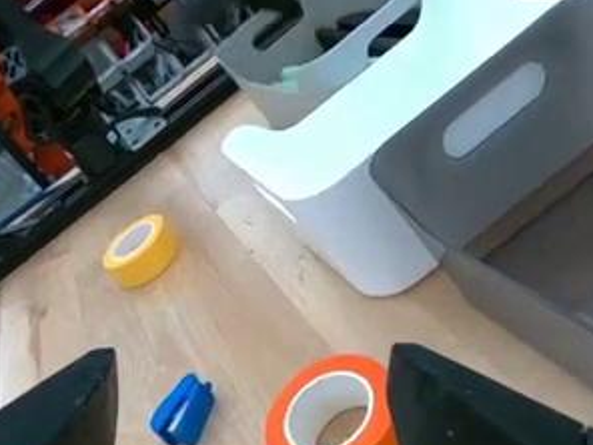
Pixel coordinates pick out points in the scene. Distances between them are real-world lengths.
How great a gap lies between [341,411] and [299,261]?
5.31 inches

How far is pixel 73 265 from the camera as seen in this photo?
0.615 metres

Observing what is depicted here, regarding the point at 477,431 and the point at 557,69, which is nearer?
the point at 477,431

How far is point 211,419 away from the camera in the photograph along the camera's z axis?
0.348m

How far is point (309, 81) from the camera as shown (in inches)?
17.65

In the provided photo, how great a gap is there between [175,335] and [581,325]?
0.273 metres

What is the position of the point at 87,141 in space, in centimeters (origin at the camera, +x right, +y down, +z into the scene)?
(-23.5, -9.1, 70.1)

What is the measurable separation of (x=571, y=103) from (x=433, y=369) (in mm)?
271

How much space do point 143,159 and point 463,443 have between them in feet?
2.213

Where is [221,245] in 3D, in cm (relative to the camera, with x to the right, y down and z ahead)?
(-5.9, 1.8, 49.0)

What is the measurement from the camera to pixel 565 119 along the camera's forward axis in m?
0.335

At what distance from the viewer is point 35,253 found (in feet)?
2.303

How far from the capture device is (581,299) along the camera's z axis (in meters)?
0.291

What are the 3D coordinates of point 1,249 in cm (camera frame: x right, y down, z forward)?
(-33.6, 3.0, 69.2)

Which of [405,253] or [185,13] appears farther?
[185,13]

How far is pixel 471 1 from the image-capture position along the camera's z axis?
0.440 metres

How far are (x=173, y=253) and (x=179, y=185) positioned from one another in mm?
127

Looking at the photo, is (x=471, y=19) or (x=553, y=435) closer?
(x=553, y=435)

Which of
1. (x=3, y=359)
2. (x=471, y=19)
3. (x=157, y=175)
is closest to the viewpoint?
(x=471, y=19)

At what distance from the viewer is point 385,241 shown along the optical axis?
13.06 inches

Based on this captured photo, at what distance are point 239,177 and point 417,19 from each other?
19.3 cm

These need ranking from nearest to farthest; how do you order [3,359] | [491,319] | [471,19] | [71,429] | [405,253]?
1. [71,429]
2. [491,319]
3. [405,253]
4. [471,19]
5. [3,359]

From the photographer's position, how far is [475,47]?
457mm
